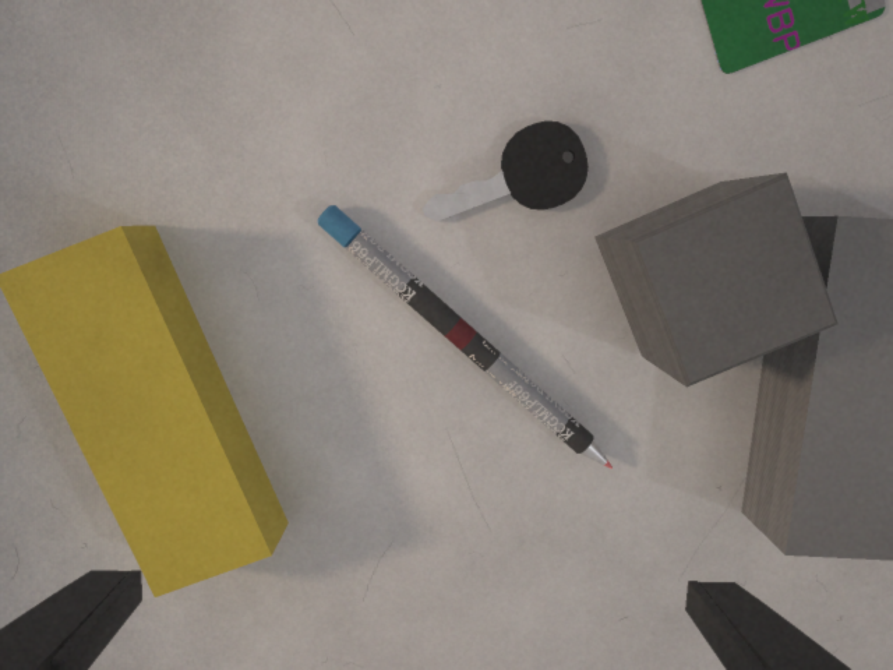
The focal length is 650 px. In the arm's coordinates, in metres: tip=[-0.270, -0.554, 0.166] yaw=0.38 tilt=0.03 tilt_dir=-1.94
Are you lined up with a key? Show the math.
Key: pixel (525, 173)
Spot straight below the gripper: (430, 403)
Gap right in the image: about 0.028 m
Gap up in the image: about 0.078 m
Image right, in the arm's axes = (cos(yaw), sin(yaw)) = (cos(0.38), sin(0.38)) = (0.929, 0.371)
Image up, in the arm's axes = (-sin(yaw), cos(yaw)) = (-0.371, 0.929)
Move = gap right * image right + gap up * image up = 0.028 * (0.929, 0.371) + 0.078 * (-0.371, 0.929) = (-0.003, 0.083) m
New position = tip + move = (-0.270, -0.554) + (-0.003, 0.083) = (-0.273, -0.471) m
Distance to move = sqrt((-0.003)^2 + 0.083^2) = 0.083 m
Lined up (within 0.02 m)? 0.083 >= 0.02, so no
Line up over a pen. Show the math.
Pen: pixel (459, 332)
Spot straight below the gripper: (430, 403)
Gap right in the image: about 0.009 m
Gap up in the image: about 0.027 m
Image right, in the arm's axes = (cos(yaw), sin(yaw)) = (cos(0.38), sin(0.38)) = (0.929, 0.371)
Image up, in the arm's axes = (-sin(yaw), cos(yaw)) = (-0.371, 0.929)
Move = gap right * image right + gap up * image up = 0.009 * (0.929, 0.371) + 0.027 * (-0.371, 0.929) = (-0.002, 0.028) m
New position = tip + move = (-0.270, -0.554) + (-0.002, 0.028) = (-0.272, -0.526) m
Distance to move = sqrt((-0.002)^2 + 0.028^2) = 0.028 m
Lined up already (within 0.02 m)? 0.028 >= 0.02, so no
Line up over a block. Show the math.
Block: pixel (148, 405)
Spot straight below the gripper: (430, 403)
Gap right in the image: about -0.087 m
Gap up in the image: about 0.003 m
Image right, in the arm's axes = (cos(yaw), sin(yaw)) = (cos(0.38), sin(0.38)) = (0.929, 0.371)
Image up, in the arm's axes = (-sin(yaw), cos(yaw)) = (-0.371, 0.929)
Move = gap right * image right + gap up * image up = -0.087 * (0.929, 0.371) + 0.003 * (-0.371, 0.929) = (-0.082, -0.029) m
New position = tip + move = (-0.270, -0.554) + (-0.082, -0.029) = (-0.352, -0.583) m
Distance to move = sqrt((-0.082)^2 + (-0.029)^2) = 0.087 m
Lined up already (within 0.02 m)? 0.087 >= 0.02, so no
